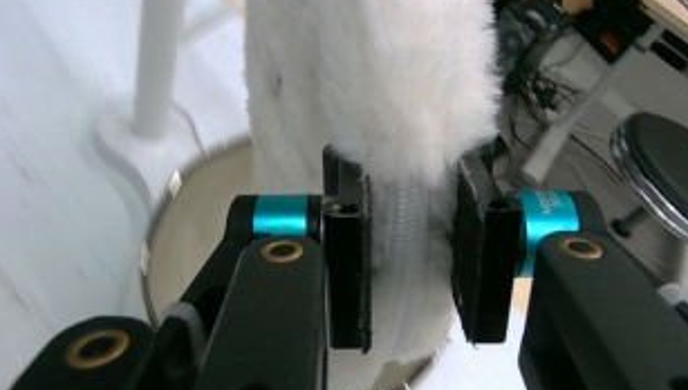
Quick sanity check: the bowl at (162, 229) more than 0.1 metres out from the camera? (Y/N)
Y
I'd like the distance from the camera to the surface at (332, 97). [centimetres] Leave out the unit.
10.3
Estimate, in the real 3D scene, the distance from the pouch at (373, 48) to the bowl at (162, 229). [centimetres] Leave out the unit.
13.3
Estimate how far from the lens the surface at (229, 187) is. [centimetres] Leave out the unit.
20.8
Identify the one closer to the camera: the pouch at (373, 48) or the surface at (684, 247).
pouch at (373, 48)
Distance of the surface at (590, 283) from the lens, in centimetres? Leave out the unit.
6.4
